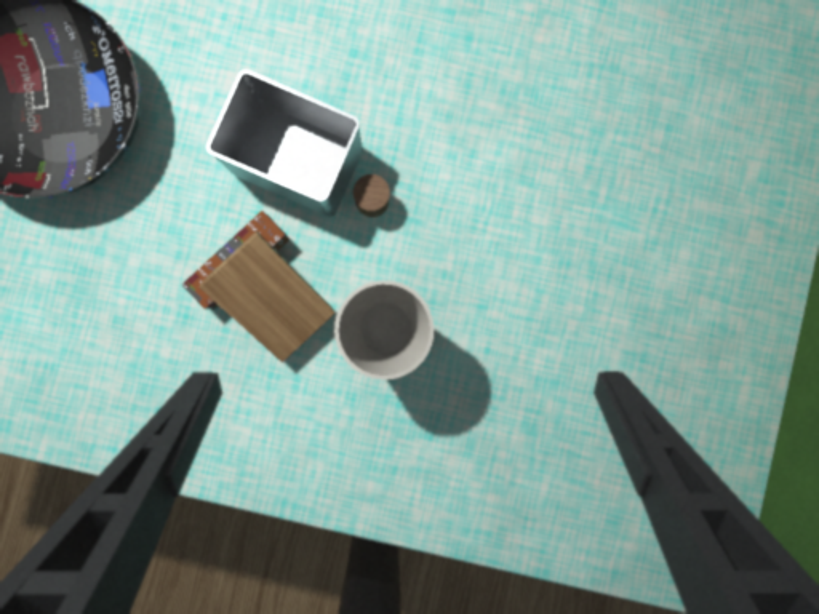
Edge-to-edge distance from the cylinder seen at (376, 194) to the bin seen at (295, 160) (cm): 1.1 cm
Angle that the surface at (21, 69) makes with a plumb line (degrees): 63 degrees
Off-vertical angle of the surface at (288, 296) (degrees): 69 degrees
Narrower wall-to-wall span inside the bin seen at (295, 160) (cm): 7.4 cm
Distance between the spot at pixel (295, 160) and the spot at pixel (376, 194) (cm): 9.5 cm
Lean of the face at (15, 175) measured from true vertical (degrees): 52 degrees
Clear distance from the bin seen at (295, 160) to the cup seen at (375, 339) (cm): 8.5 cm
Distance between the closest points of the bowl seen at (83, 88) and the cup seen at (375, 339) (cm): 24.6 cm
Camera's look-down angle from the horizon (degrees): 87 degrees
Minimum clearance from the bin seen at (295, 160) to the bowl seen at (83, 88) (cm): 7.6 cm
